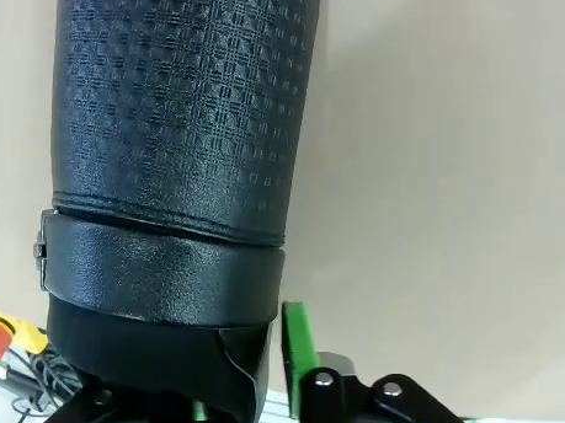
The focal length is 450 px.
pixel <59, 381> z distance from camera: 0.544 meters
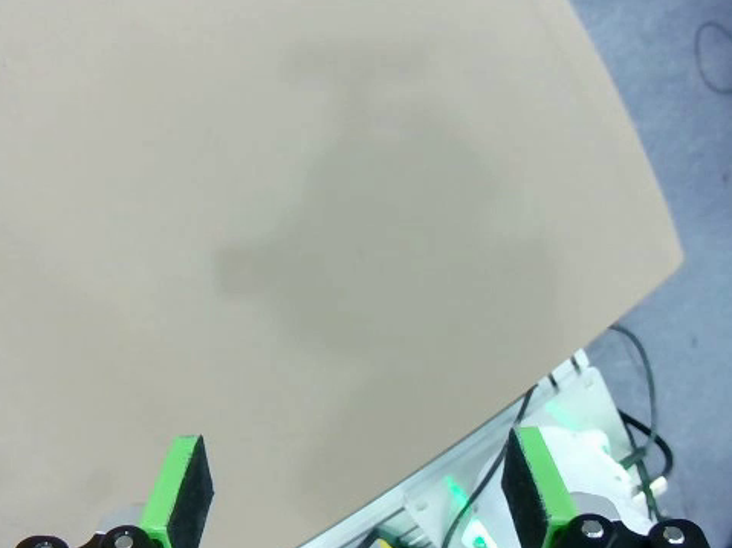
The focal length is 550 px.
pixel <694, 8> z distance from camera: 1.318 meters
